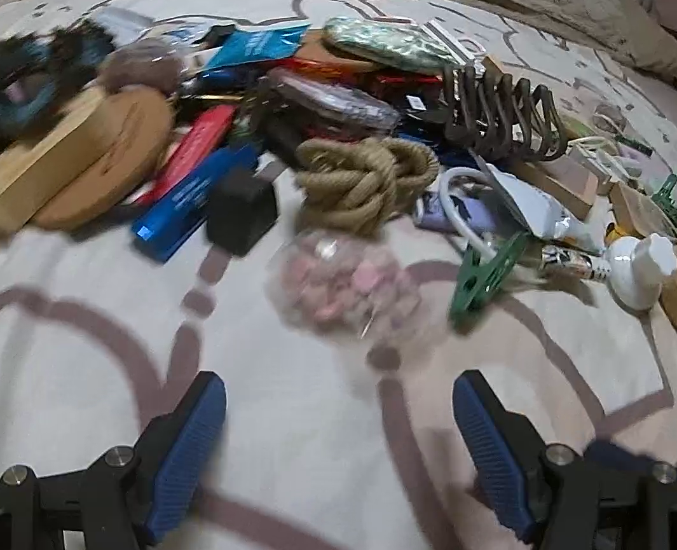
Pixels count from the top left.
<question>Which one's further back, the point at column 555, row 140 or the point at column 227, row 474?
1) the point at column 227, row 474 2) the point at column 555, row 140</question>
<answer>2)</answer>
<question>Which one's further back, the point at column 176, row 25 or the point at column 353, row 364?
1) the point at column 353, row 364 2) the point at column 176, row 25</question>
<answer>2)</answer>
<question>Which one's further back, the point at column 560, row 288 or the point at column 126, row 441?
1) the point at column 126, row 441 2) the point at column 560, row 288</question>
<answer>2)</answer>
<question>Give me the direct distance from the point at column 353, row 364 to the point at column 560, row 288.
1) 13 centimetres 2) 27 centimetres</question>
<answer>1)</answer>
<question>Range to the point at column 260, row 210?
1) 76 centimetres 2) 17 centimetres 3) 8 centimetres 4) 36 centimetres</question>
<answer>2)</answer>
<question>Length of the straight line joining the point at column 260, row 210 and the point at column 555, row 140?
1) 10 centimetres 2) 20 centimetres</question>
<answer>2)</answer>
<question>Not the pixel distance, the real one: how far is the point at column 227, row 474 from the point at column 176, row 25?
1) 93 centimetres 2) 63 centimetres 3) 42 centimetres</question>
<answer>3)</answer>
